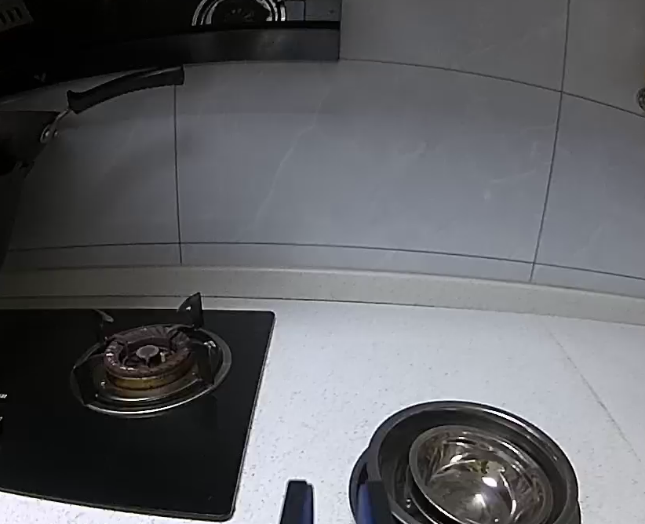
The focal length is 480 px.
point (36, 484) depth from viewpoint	36 cm
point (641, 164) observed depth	69 cm
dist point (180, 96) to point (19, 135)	25 cm
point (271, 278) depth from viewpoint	77 cm
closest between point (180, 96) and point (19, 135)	point (19, 135)
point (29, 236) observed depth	76 cm
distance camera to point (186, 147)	71 cm
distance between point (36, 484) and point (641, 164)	96 cm
